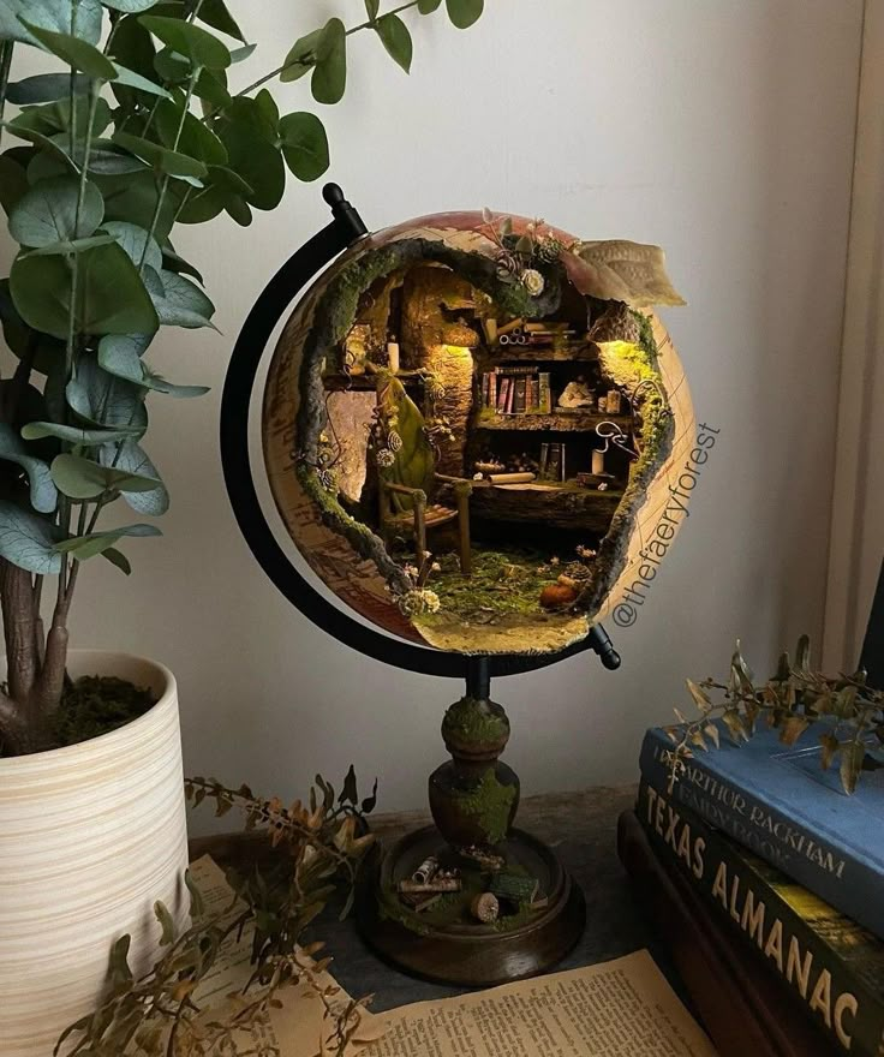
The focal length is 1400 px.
| the round wooden base major axis length | 3.9 inches |
| estimated width of the black metal globe arc | 6.5 inches |
| estimated width of the globe diorama at (478,515) | 7.2 inches |
| longest extent of the globe diorama at (478,515) | 12.6 inches |
